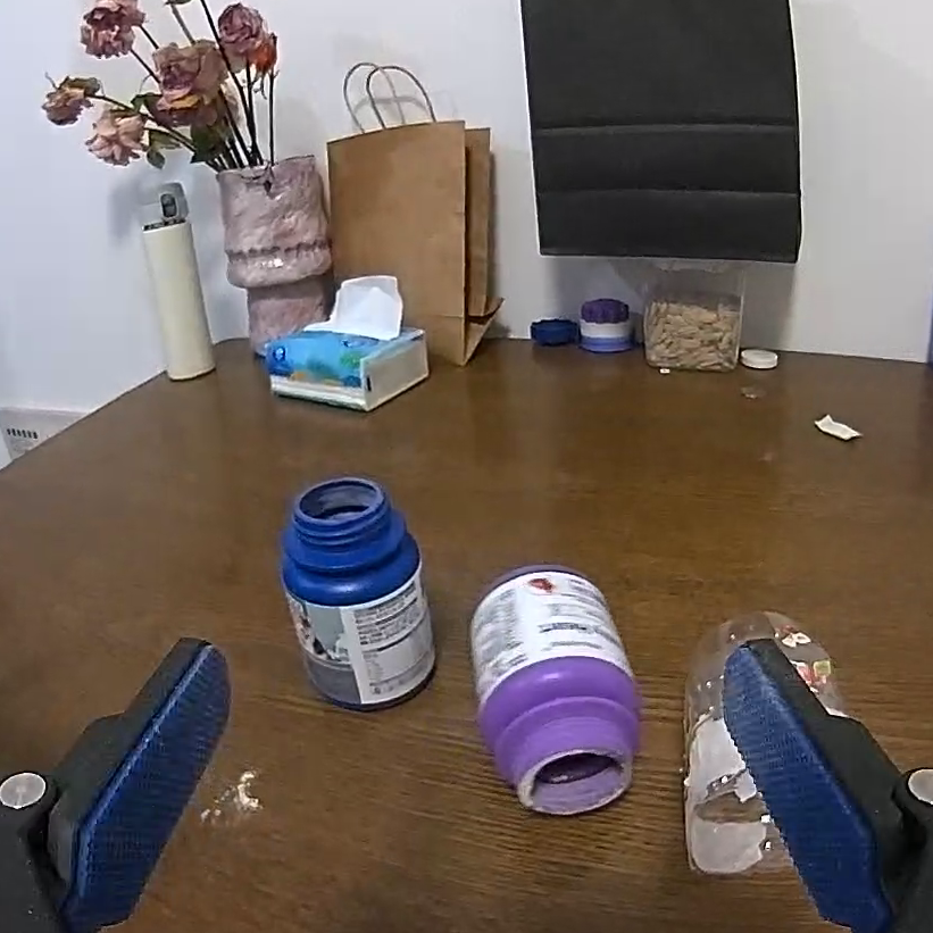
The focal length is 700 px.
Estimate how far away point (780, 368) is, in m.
0.67
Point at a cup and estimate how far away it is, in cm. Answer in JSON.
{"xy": [722, 788], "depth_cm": 19.4}
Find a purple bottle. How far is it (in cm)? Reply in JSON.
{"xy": [557, 691], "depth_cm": 23.5}
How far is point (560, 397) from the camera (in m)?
0.64
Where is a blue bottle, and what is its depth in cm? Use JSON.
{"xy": [358, 594], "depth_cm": 27.8}
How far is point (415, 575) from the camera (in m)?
0.30
